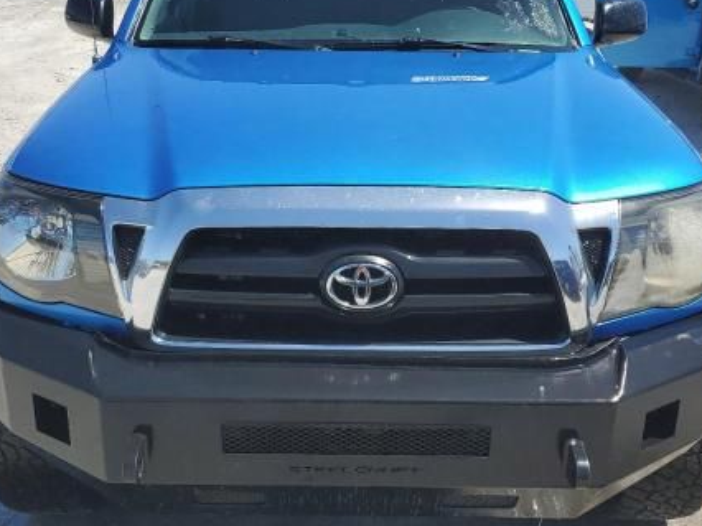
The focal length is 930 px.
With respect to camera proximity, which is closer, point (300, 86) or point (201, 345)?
point (201, 345)

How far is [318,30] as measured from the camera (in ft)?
10.9

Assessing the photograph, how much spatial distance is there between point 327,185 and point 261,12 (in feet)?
5.07

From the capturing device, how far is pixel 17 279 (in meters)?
2.27

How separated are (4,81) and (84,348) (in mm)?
8791

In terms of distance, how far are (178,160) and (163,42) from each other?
4.05 ft

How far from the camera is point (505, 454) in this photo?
2082mm

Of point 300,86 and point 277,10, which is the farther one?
point 277,10

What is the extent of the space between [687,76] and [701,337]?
24.5ft

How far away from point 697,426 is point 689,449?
0.60 ft

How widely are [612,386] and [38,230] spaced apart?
138 centimetres

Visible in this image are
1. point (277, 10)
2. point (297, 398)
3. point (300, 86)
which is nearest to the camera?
point (297, 398)

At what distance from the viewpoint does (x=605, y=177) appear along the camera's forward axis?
2.20 metres

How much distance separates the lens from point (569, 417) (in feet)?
6.72

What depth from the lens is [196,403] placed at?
6.68ft

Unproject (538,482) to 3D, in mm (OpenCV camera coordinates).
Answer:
(421, 492, 2123)

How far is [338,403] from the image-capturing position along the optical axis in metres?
2.04

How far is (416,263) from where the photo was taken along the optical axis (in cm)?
208

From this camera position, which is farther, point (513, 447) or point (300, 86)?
point (300, 86)

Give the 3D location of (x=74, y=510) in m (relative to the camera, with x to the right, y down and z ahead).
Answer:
(-0.76, 0.68, 2.60)

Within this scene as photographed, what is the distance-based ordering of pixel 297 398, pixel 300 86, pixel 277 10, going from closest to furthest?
pixel 297 398, pixel 300 86, pixel 277 10

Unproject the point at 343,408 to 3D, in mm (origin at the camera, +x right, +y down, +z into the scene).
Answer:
(-16, 314, 2042)

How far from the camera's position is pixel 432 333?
217cm
